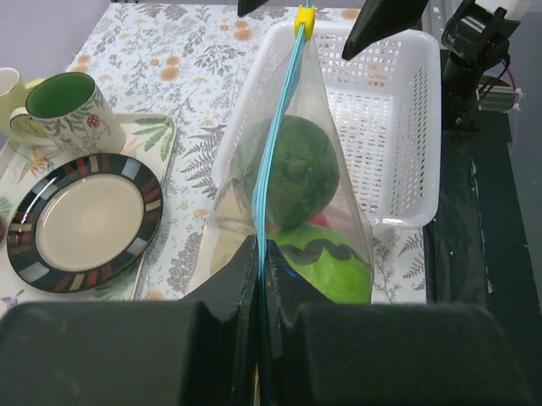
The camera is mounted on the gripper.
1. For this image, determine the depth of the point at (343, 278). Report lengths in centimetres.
17.0 centimetres
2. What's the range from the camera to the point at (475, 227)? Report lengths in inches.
17.9 inches
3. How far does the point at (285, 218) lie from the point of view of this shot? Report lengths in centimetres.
17.2 centimetres
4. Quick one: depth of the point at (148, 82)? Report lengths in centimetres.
65.6 centimetres
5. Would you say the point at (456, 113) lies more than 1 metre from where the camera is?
nope
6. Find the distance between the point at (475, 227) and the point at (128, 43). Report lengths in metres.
0.756 metres
